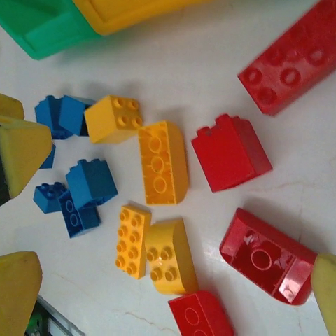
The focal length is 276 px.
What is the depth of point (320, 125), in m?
0.162
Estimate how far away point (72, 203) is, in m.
0.293
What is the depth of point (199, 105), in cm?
21.3
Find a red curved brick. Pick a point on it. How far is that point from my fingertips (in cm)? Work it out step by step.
Where the fingertips would meet: at (176, 266), depth ≈ 9.4 cm
Red curved brick: at (265, 263), depth ≈ 16.7 cm
Ahead = object depth − fingertip depth = 16.7 − 9.4 = 7.3 cm
Right of the fingertips ≈ 5.5 cm
Down from the fingertips ≈ 2.4 cm
Straight-line distance = √(ahead² + right² + down²) = √(7.3² + 5.5² + 2.4²) = 9.4 cm
